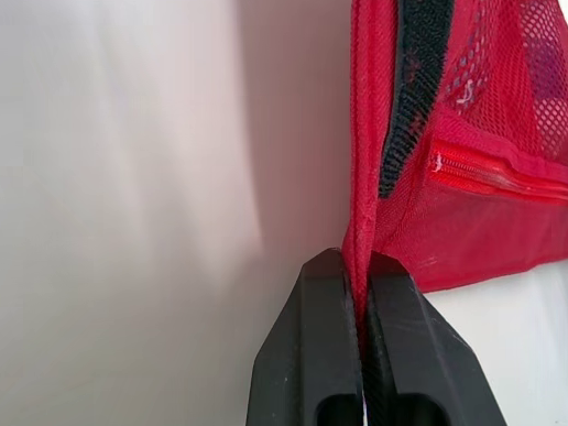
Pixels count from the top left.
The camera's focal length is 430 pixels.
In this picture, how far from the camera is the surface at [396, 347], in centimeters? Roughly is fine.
Roughly 6 cm from the viewpoint.
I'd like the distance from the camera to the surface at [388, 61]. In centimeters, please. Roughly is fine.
Estimated at 8 cm.
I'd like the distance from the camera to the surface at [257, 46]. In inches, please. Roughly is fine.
4 in or so.
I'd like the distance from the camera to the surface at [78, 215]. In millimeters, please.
I'd estimate 70 mm.
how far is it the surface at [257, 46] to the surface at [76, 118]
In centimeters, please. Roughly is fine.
That's roughly 4 cm.
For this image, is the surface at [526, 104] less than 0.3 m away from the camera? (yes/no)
Yes
